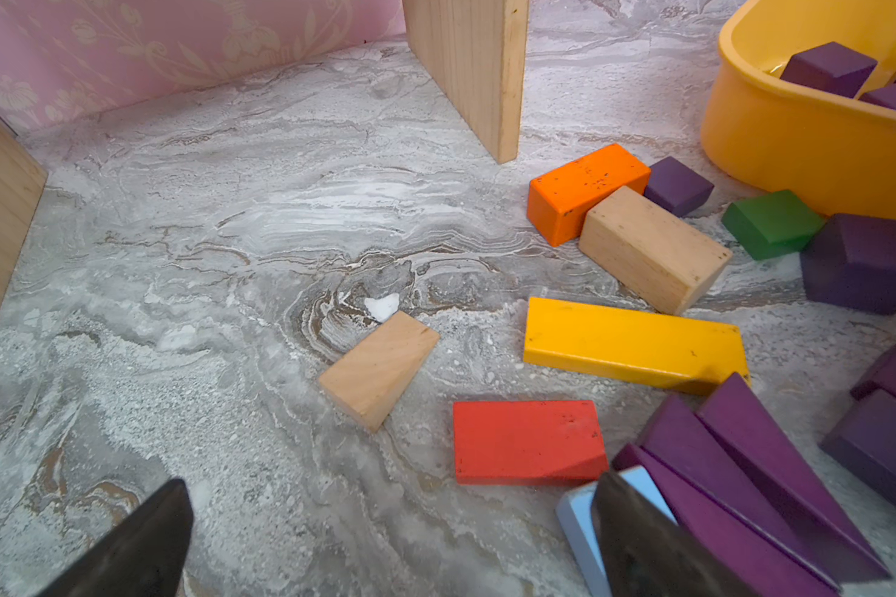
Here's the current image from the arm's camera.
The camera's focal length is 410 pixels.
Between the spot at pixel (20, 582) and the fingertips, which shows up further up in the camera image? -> the fingertips
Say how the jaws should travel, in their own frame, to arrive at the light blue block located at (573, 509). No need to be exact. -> right 2 inches, then down 2 inches, then forward 1 inch
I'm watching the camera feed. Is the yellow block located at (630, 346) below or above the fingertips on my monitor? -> above
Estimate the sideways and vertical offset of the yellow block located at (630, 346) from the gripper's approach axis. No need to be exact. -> right 4 inches, then down 1 inch
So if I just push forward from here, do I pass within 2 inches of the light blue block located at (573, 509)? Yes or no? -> no
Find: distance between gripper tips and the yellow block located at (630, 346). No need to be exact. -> 6 inches
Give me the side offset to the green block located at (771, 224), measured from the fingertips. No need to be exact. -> right 8 inches
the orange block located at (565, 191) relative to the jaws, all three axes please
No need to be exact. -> right 4 inches, then up 1 inch, then forward 6 inches
